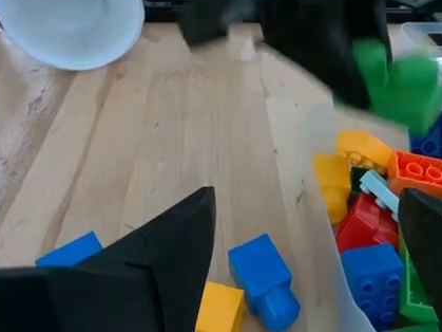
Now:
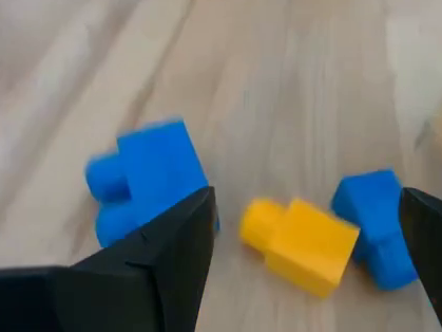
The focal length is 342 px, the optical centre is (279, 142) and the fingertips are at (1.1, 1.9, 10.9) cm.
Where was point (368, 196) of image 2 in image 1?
[251, 259]
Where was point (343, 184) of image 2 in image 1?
[230, 255]
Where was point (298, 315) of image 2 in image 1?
out of view
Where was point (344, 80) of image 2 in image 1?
[235, 158]
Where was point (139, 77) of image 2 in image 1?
[57, 196]
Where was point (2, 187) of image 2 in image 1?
out of view
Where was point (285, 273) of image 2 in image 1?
out of view
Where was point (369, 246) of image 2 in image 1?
[255, 301]
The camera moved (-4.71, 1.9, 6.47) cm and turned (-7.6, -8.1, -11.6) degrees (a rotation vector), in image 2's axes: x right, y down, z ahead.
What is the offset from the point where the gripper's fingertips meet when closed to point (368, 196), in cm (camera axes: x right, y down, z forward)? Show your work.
In image 1: (251, 259)
Lens distortion: small
Corrected for the turn = (251, 259) rotated by (7.6, 8.1, 11.6) degrees = (282, 207)
Parallax in x = 282 − 368 = -86 px
Pixels from centre = 282 − 279 = 3 px
Depth = (focal length × move right − pixels from centre × move ahead) / parallax = (342 × (-4.71) − 3 × 6.47) / (-86) = (-1610.82 − 19.41) / (-86) = -1630.23 / (-86) = 19.0 cm
Right of the camera = (x − centre x) × depth / focal length = (368 − 279) × 19.0 / 342 = 4.9 cm
Down from the camera = (y − centre y) × depth / focal length = (196 − 142) × 19.0 / 342 = 3.0 cm
Offset = (right, down, depth) − fingertips = (4.9, 3.0, 19.0) − (1.1, 1.9, 10.9) = (3.8, 1.1, 8.1) cm
If I closed now, would that point be between the fingertips? no
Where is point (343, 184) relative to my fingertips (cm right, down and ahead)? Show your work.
In image 1: (230, 255)
Lens distortion: small
Corrected for the turn = (230, 255) rotated by (7.6, 8.1, 11.6) degrees = (263, 199)
Parallax in x = 263 − 343 = -80 px
Pixels from centre = 263 − 279 = -16 px
Depth = (focal length × move right − pixels from centre × move ahead) / parallax = (342 × (-4.71) − (-16) × 6.47) / (-80) = (-1610.82 − (-103.52)) / (-80) = -1507.3 / (-80) = 18.8 cm
Right of the camera = (x − centre x) × depth / focal length = (343 − 279) × 18.8 / 342 = 3.5 cm
Down from the camera = (y − centre y) × depth / focal length = (184 − 142) × 18.8 / 342 = 2.3 cm
Offset = (right, down, depth) − fingertips = (3.5, 2.3, 18.8) − (1.1, 1.9, 10.9) = (2.4, 0.4, 7.9) cm
If I closed now, would that point be between the fingertips? no
